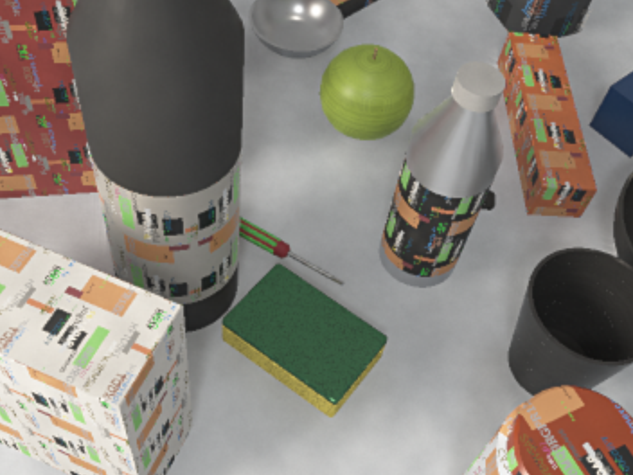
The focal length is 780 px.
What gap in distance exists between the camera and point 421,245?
0.56 m

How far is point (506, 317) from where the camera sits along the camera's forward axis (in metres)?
0.60

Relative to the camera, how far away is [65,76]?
531 millimetres

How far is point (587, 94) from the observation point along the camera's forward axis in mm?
760

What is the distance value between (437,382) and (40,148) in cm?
33.6

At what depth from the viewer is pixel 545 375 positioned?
1.722ft

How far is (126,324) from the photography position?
0.39m

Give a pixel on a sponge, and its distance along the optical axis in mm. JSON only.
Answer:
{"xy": [304, 339], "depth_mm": 538}

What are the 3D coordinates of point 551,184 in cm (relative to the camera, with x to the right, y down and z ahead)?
(19.1, -4.3, 63.4)

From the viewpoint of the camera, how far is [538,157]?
650mm

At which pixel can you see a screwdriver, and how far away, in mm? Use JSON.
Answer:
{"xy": [276, 245], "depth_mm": 602}

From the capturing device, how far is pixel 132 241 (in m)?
0.48

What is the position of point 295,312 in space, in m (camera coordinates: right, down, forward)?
(-0.014, 0.053, 0.550)

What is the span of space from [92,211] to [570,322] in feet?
1.24
